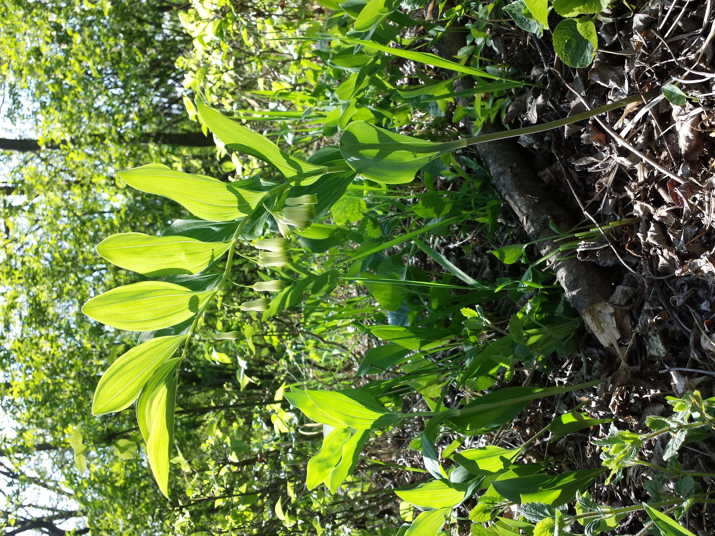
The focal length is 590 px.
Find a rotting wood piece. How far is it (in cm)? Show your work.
Position in the image: (540, 217)
Edge pixels: (437, 41), (617, 348)
Span in pixels = sqrt((617 - 437)^2 + (348 - 41)^2) = 356 px
Physical span ≈ 37.7 cm
Depth = focal length * physical span / span in pixels = 590 * 37.7 / 356 = 62.5 cm
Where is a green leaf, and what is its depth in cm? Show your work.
Position in the image: (425, 58)
Edge pixels: (341, 38), (511, 80)
Span in pixels = sqrt((511 - 341)^2 + (80 - 38)^2) = 175 px
Physical span ≈ 15.7 cm
Depth = focal length * physical span / span in pixels = 590 * 15.7 / 175 = 52.9 cm
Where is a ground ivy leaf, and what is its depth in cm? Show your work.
Position in the image: (576, 41)
Edge pixels: (573, 18), (578, 66)
Span in pixels = sqrt((578 - 573)^2 + (66 - 18)^2) = 48 px
Physical span ≈ 3.9 cm
Depth = focal length * physical span / span in pixels = 590 * 3.9 / 48 = 47.9 cm
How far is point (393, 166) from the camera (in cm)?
47.9
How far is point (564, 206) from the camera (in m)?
0.634
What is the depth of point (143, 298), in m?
0.485
